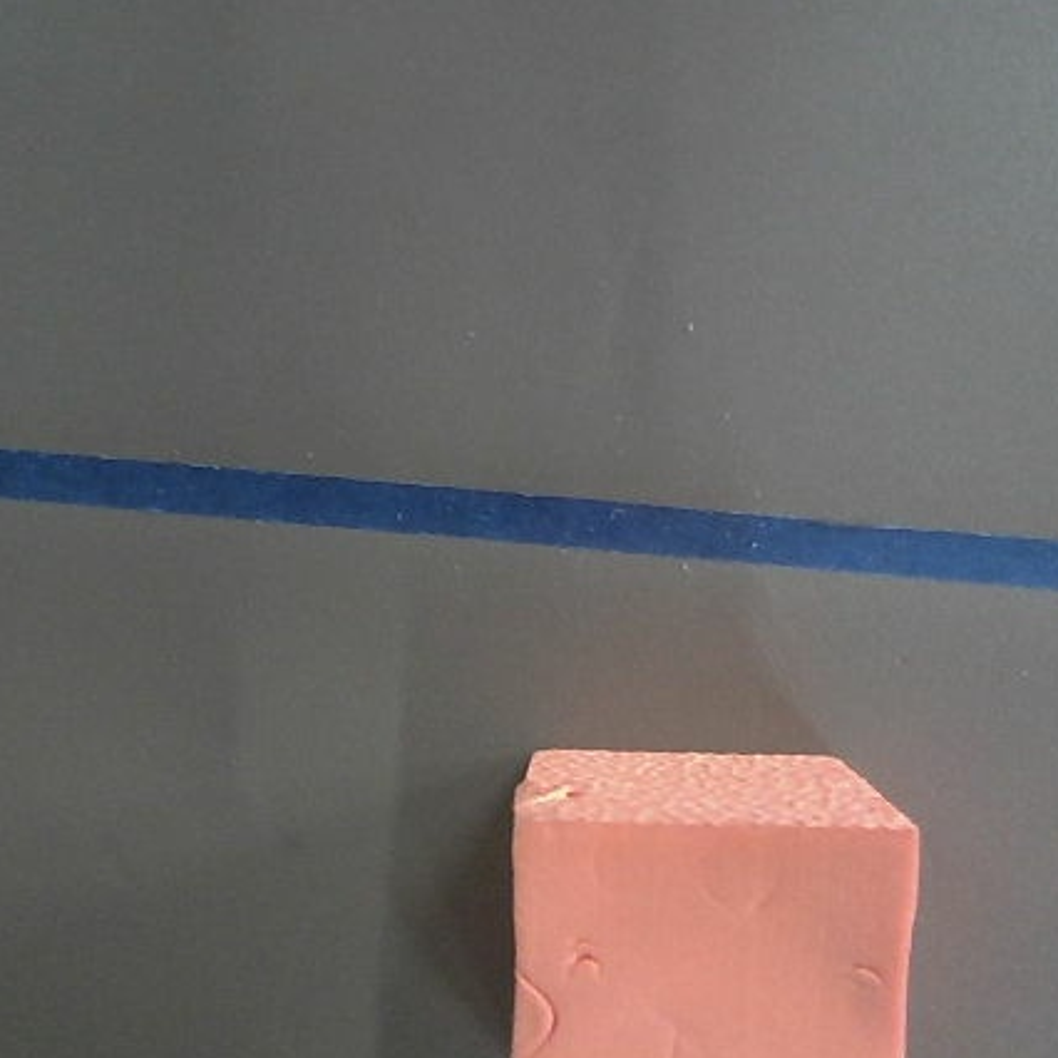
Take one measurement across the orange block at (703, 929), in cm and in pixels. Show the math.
True size: about 5.7 cm
Edge pixels: (518, 927), (910, 933)
Size in pixels = sqrt((910 - 518)^2 + (933 - 927)^2) = 392 px
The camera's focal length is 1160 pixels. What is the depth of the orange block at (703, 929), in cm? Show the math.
Depth = focal length * true size / size in pixels = 1160 * 5.7 / 392 = 16.9 cm
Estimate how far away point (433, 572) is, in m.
0.23
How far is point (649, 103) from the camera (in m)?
0.23
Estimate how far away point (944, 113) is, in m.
0.23
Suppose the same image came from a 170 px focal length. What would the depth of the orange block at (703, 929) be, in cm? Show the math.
Depth = focal length * true size / size in pixels = 170 * 5.7 / 392 = 2.5 cm
